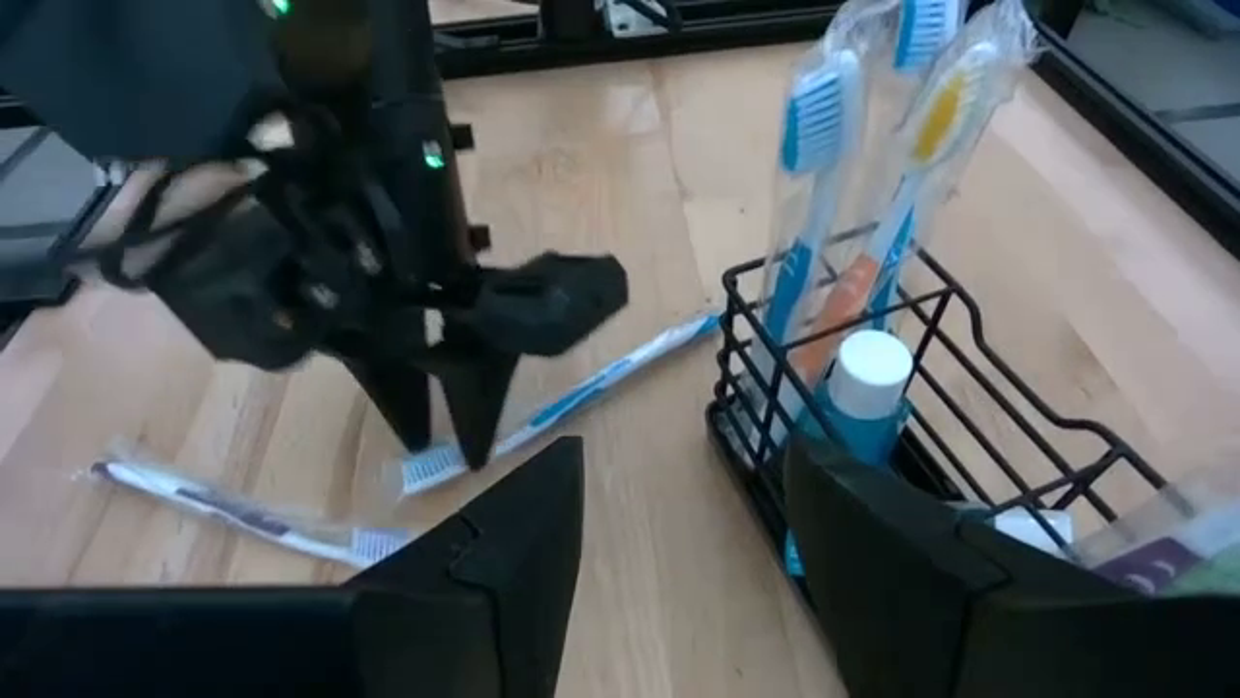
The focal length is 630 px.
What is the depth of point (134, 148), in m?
0.146
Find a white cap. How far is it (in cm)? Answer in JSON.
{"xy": [872, 371], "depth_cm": 19.5}
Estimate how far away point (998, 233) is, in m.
0.379
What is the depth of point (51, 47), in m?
0.137
